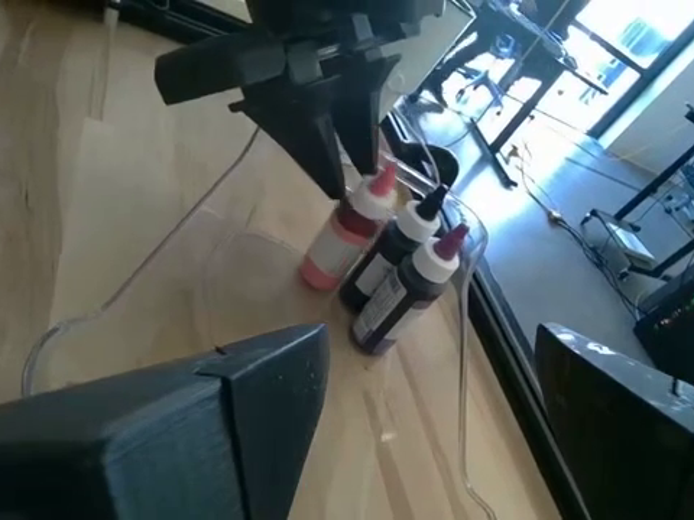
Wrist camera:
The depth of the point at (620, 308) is 102.4 inches.
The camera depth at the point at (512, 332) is 16.4 inches.
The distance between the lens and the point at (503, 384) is 15.2 inches.
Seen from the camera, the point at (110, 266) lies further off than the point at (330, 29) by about 1.8 inches.
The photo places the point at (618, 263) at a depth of 113.2 inches.
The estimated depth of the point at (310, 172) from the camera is 11.2 inches.
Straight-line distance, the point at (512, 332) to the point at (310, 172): 9.8 inches.
